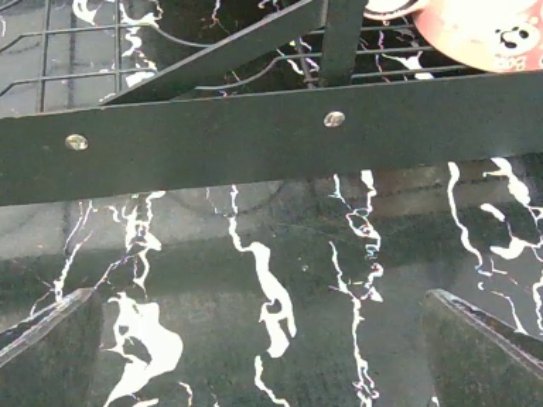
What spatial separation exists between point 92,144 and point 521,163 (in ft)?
0.66

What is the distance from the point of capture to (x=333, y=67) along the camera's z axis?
19.6cm

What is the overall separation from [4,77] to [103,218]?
0.376 ft

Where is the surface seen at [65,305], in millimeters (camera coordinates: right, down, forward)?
(-48, 24, 127)

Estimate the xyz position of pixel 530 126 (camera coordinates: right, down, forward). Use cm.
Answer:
(10.9, -3.2, 23.5)

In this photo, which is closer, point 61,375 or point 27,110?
point 61,375

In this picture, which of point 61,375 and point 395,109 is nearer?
point 61,375

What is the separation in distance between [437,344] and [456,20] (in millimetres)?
181

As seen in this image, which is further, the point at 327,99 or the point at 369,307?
the point at 369,307

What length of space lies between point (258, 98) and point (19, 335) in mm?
117

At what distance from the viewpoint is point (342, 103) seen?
0.671 feet

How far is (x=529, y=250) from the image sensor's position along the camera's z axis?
244mm

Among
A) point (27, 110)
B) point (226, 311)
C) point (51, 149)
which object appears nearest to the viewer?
point (51, 149)

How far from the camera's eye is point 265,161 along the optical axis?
0.742 feet

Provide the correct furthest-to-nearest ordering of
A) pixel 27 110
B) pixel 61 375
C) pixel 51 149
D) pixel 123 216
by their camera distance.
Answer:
pixel 27 110
pixel 123 216
pixel 51 149
pixel 61 375

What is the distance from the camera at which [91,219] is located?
0.24m

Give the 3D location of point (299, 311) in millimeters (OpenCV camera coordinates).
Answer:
(11, 44, 223)

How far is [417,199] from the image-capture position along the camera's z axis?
10.16 inches

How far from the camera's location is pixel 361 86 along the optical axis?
0.654ft

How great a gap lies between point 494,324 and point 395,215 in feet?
0.46

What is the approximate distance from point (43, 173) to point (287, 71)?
14.8cm

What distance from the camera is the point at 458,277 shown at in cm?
23.5

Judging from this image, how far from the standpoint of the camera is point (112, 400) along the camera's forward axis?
199 mm
